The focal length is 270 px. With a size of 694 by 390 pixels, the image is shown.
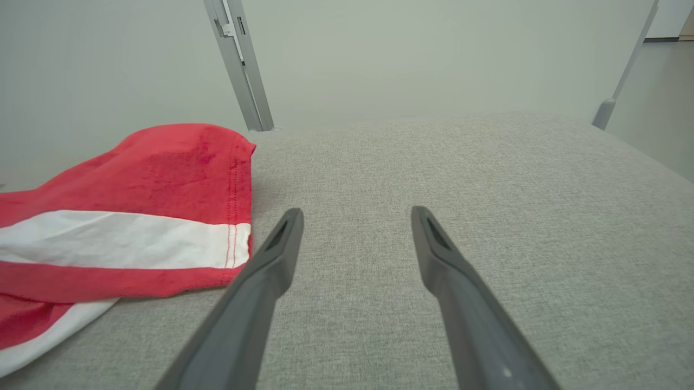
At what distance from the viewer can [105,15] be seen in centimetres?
55.5

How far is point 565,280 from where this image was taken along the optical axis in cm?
17.1

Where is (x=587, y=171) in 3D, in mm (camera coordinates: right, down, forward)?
(242, -23, 262)

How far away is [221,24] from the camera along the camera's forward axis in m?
0.58

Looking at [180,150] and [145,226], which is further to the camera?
[180,150]

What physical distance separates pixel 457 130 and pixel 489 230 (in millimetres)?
191

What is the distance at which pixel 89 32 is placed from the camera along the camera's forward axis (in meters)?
0.57

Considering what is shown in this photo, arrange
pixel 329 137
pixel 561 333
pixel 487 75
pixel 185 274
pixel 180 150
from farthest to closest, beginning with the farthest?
pixel 487 75 → pixel 329 137 → pixel 180 150 → pixel 185 274 → pixel 561 333

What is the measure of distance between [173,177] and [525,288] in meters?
0.26

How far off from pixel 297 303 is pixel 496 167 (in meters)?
0.23

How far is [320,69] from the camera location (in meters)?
0.65

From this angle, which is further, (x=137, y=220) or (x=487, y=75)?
(x=487, y=75)

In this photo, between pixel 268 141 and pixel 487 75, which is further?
pixel 487 75

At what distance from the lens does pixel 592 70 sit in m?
0.67

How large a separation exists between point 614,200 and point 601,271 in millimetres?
95

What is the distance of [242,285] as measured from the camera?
7.2 cm

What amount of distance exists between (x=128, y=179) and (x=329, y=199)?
155 mm

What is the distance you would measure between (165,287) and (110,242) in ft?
0.15

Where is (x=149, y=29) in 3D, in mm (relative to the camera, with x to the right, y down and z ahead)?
(-444, -374, 578)

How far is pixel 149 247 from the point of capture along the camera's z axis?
0.600 feet

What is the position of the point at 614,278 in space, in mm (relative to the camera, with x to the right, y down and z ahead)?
(177, 55, 170)

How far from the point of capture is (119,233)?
7.01 inches

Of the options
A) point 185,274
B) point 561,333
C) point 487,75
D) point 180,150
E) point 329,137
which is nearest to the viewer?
point 561,333
